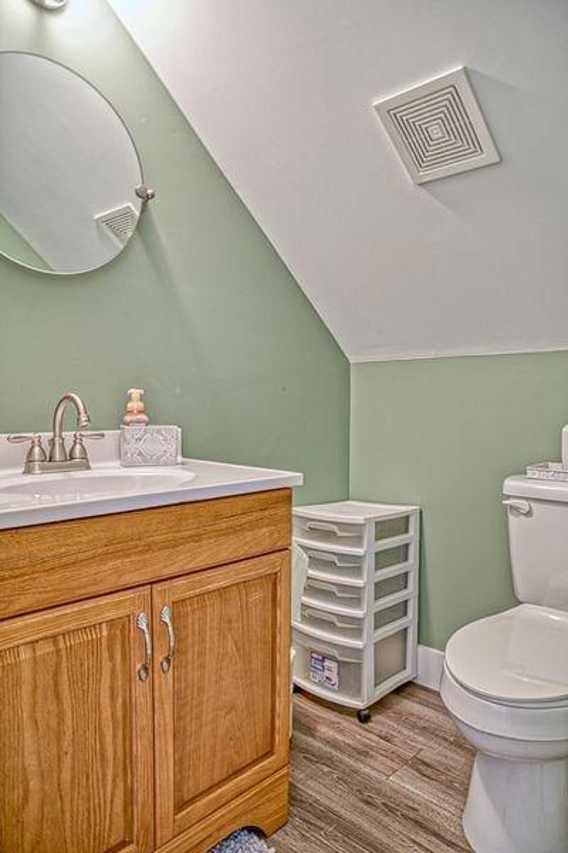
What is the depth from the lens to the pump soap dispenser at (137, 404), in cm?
157.8
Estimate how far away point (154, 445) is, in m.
1.572
